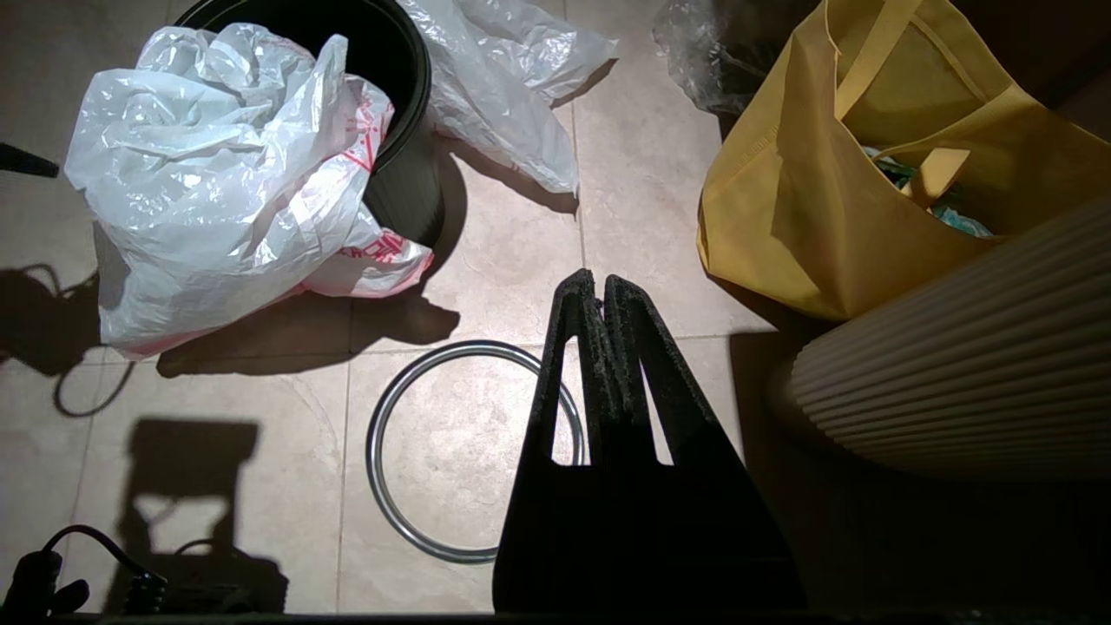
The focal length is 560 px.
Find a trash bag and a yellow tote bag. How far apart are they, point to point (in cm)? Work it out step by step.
Trash bag: at (229, 135), depth ~ 42.1 cm
Yellow tote bag: at (889, 81), depth ~ 49.8 cm
Gap in the image plane ~ 55.2 cm
Depth gap = 49.8 - 42.1 = 7.7 cm
Total distance = sqrt(gap in the image plane**2 + depth gap**2) = sqrt(55.2**2 + 7.7**2) = 55.7 cm
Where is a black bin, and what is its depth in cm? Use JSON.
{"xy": [387, 53], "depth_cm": 55.9}
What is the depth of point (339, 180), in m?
0.437
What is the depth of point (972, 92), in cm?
45.1
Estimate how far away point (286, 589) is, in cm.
62.0
